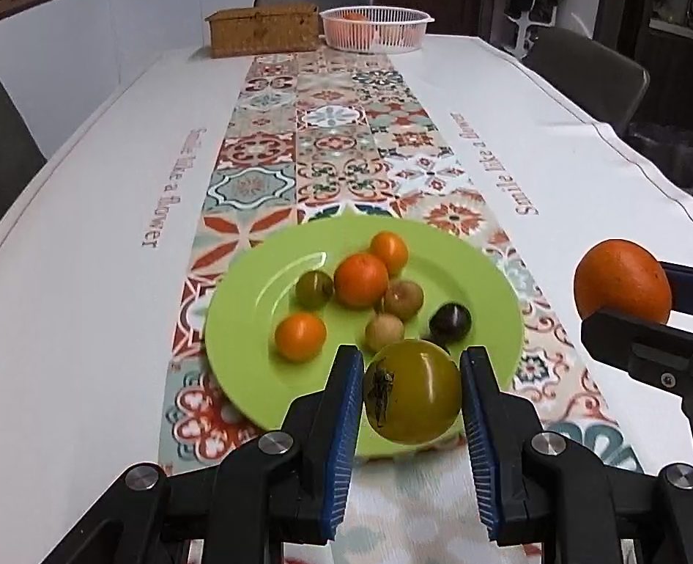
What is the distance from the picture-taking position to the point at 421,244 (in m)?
0.36

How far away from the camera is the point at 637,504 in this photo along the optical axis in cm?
6.1

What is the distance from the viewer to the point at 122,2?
150.5 cm

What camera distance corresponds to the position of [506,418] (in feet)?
0.29

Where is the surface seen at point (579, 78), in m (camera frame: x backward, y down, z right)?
(-0.693, -0.375, 0.424)

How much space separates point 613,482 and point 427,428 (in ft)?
0.17

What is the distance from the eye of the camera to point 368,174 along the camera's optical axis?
48.5 centimetres

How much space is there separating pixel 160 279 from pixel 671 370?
366 millimetres

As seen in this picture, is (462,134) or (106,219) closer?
(106,219)

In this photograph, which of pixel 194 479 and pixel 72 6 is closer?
pixel 194 479

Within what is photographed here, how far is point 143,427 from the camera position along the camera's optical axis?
263 millimetres

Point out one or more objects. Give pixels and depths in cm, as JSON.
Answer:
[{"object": "white basket", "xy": [376, 27], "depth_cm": 84.0}, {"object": "round lime-green plate", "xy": [248, 326], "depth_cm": 30.8}, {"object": "table", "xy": [600, 158], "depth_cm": 52.4}, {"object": "tomato", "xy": [413, 390], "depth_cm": 11.1}, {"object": "tiled floral runner", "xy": [336, 143], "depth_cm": 54.8}, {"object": "wicker box", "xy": [263, 29], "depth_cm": 88.1}]

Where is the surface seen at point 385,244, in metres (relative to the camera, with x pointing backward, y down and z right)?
(-0.338, -0.028, 0.029)

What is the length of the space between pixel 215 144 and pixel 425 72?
454 millimetres

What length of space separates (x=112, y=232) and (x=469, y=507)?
0.41m

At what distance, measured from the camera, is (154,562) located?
0.195 ft

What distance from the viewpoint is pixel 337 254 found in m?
0.36

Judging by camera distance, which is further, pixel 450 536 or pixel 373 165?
pixel 373 165
